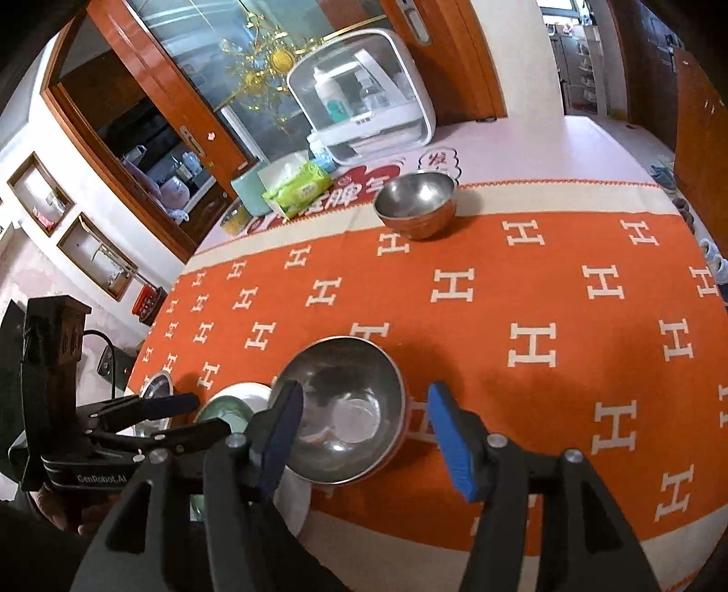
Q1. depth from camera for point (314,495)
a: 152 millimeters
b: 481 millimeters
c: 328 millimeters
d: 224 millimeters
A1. d: 224 millimeters

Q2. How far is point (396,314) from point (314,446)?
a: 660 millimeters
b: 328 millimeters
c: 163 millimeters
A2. c: 163 millimeters

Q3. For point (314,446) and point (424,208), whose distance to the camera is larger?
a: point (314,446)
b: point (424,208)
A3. b: point (424,208)

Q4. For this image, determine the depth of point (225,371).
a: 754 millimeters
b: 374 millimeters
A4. b: 374 millimeters

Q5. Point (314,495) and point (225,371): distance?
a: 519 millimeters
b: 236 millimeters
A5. b: 236 millimeters

